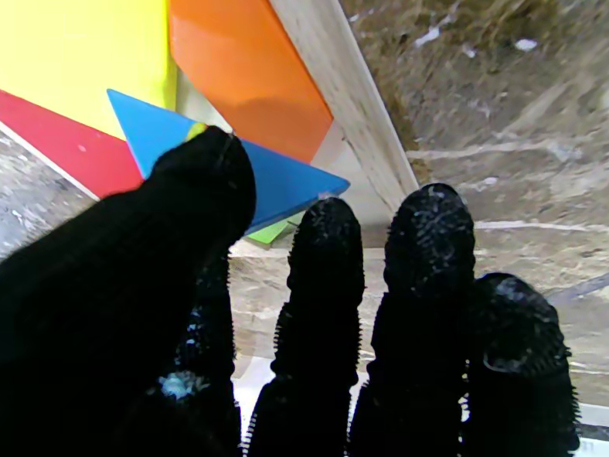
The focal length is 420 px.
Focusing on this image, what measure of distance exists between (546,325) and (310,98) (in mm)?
80

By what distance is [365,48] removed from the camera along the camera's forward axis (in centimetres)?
11.5

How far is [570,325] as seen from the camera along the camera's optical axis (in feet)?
0.742

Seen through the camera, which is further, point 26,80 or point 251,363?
point 251,363

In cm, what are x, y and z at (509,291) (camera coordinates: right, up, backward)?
(4.3, -1.4, -9.3)

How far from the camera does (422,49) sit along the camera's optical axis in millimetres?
112

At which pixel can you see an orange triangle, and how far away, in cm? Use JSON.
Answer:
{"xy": [238, 56], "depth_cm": 11.1}

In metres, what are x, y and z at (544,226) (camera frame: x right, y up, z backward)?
(0.086, 0.001, -0.161)

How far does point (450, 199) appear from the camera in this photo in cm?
10.3

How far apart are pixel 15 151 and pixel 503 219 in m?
0.232

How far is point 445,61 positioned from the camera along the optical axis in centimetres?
11.4

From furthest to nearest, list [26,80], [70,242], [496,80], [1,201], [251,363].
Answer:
[251,363] → [1,201] → [26,80] → [496,80] → [70,242]

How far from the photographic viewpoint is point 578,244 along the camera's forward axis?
6.56 inches

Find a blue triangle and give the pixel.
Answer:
[261, 175]

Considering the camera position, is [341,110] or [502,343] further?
[341,110]

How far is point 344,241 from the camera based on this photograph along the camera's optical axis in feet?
0.386

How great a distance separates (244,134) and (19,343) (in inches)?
4.00

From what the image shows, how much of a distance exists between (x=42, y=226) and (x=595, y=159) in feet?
1.067

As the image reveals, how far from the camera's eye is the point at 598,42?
0.101 m
